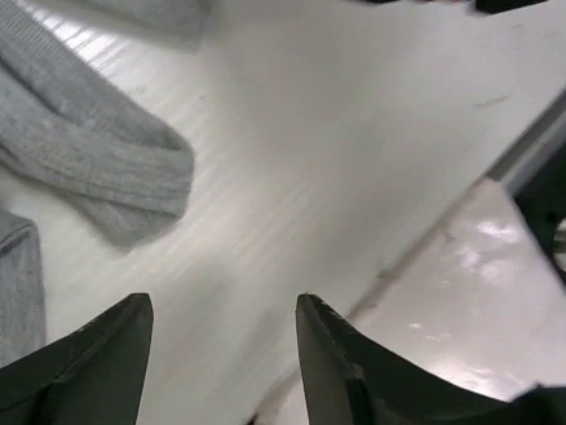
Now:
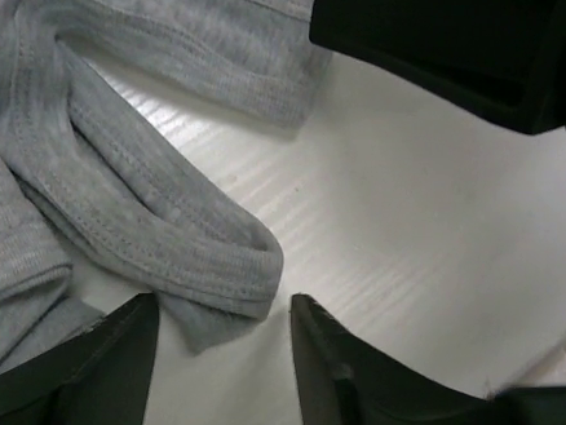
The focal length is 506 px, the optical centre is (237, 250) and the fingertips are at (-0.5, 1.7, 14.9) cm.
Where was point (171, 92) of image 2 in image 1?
[73, 5]
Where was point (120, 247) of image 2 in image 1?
[41, 153]
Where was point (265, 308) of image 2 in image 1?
[182, 204]
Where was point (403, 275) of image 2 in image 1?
[300, 174]
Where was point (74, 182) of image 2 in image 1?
out of view
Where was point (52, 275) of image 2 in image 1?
out of view
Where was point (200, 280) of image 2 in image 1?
[120, 181]
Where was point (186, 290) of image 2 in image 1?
[108, 191]
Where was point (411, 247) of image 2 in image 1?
[306, 148]
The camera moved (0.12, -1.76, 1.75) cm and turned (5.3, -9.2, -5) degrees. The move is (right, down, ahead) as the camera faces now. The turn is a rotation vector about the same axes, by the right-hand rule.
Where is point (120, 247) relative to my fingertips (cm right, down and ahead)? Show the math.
Match in image 1: (41, 153)
Lens distortion: small
Without the rotation = (41, 153) rotated by (-5.3, 9.2, 5) degrees = (138, 192)
Shift in y = 192 − 247 = -55 px
Pixels from centre = 192 − 250 = -58 px
Depth = (focal length × move down − pixels from centre × move ahead) ÷ shift = (506 × (-1.76) − (-58) × 1.75) ÷ (-55) = (-890.56 − (-101.5)) ÷ (-55) = -789.06 ÷ (-55) = 14.3 cm
Right of the camera = (x − centre x) × depth ÷ focal length = (120 − 237) × 14.3 ÷ 506 = -3.3 cm
Down from the camera = (y − centre y) × depth ÷ focal length = (247 − 250) × 14.3 ÷ 506 = -0.1 cm
From the fingertips = (right, down, depth) − fingertips = (-3.3, -0.1, 14.3) − (-0.5, 1.7, 14.9) = (-2.8, -1.8, -0.6) cm
Would the fingertips close on that exact spot? maybe
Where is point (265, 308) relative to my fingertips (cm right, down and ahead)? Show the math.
Match in image 1: (182, 204)
Lens distortion: small
Without the rotation = (182, 204) rotated by (-5.3, 9.2, 5) degrees = (266, 250)
Shift in y = 250 − 308 = -58 px
Pixels from centre = 250 − 250 = 0 px
Depth = (focal length × move down − pixels from centre × move ahead) ÷ shift = (506 × (-1.76) − 0 × 1.75) ÷ (-58) = (-890.56 − 0) ÷ (-58) = -890.56 ÷ (-58) = 15.4 cm
Right of the camera = (x − centre x) × depth ÷ focal length = (265 − 237) × 15.4 ÷ 506 = 0.9 cm
Down from the camera = (y − centre y) × depth ÷ focal length = (308 − 250) × 15.4 ÷ 506 = 1.8 cm
From the fingertips = (right, down, depth) − fingertips = (0.9, 1.8, 15.4) − (-0.5, 1.7, 14.9) = (1.4, 0.1, 0.5) cm
Would the fingertips close on that exact spot? yes
